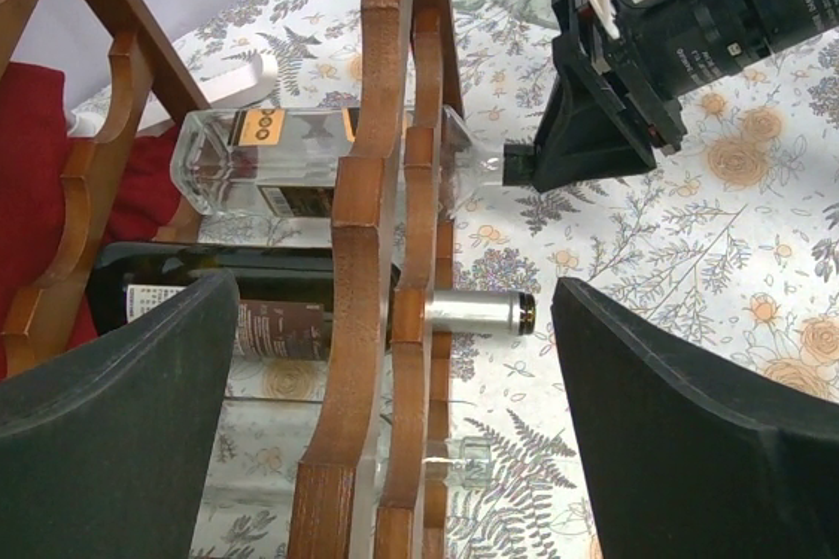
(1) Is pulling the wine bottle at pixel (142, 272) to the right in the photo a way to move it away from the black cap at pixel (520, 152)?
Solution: no
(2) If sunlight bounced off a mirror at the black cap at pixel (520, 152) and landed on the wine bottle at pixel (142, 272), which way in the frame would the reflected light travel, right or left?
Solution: left
